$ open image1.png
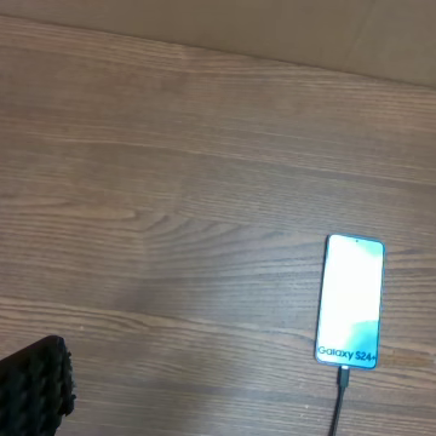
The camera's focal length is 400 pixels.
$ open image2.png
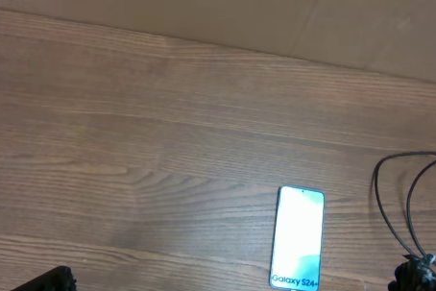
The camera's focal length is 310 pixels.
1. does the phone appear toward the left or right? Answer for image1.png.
right
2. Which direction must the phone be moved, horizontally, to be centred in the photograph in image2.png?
left
